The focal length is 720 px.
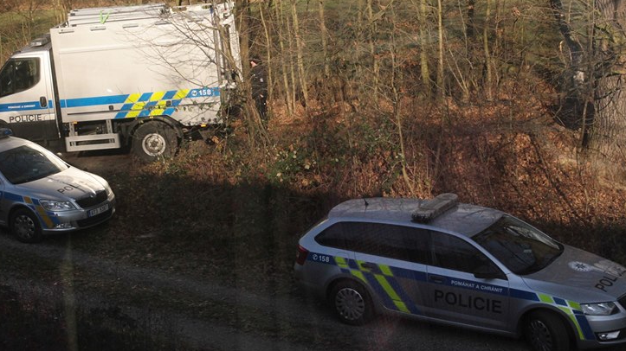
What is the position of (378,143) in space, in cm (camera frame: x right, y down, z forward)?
(131, -63, 1429)

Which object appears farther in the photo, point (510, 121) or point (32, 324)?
point (510, 121)

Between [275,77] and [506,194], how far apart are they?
664 centimetres

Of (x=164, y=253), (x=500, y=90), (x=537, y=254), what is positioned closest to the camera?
(x=537, y=254)

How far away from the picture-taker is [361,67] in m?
14.6

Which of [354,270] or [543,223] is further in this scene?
[543,223]

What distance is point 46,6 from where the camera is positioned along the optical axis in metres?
25.9

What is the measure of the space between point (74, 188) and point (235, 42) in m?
5.10

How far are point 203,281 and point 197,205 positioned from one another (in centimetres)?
280

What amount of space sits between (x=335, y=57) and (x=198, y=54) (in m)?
3.09

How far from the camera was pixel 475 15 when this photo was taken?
18440 millimetres

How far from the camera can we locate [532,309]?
855 cm

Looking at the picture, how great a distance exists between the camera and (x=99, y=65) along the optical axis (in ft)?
52.9

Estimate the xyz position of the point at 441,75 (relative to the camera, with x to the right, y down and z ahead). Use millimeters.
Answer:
(2538, -1981, 14173)

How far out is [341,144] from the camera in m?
14.6

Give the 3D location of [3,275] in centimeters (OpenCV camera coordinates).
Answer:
(-485, 157, 1135)

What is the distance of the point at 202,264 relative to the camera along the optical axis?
12.3m

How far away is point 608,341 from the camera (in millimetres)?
8351

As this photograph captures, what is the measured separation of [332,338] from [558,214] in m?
5.89

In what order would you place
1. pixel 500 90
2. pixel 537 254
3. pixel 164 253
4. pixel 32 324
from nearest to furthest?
pixel 32 324 → pixel 537 254 → pixel 164 253 → pixel 500 90

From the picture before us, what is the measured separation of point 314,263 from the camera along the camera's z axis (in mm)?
9832

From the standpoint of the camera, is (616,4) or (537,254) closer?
(537,254)

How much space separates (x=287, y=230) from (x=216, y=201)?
1.63 metres
